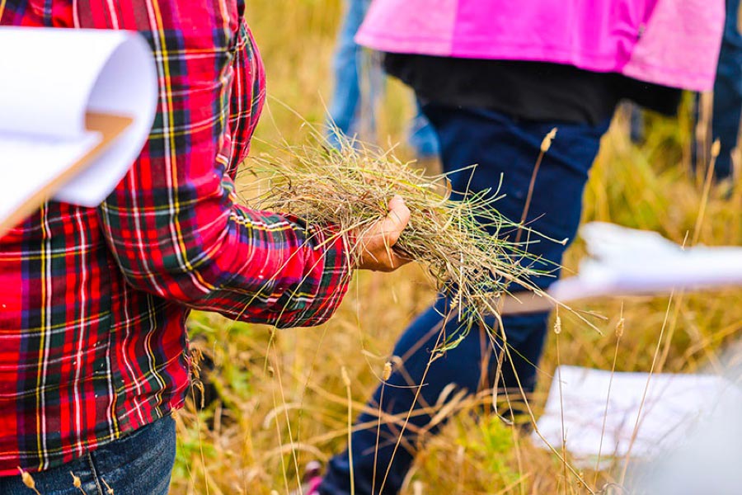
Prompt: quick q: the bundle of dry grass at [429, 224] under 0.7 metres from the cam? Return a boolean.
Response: false

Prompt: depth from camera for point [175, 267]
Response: 1.38 metres

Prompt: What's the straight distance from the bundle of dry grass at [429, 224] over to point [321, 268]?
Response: 0.20 metres

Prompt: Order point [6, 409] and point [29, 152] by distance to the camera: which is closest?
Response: point [29, 152]

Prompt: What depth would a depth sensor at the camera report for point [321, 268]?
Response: 1.55 metres

